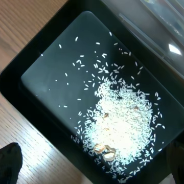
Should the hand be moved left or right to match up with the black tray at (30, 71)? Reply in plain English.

To reach the black tray at (30, 71), the hand has to go left.

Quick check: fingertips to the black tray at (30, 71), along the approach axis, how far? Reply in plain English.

The forward distance from the fingertips along the gripper's pointing direction to the black tray at (30, 71) is 7.3 inches.

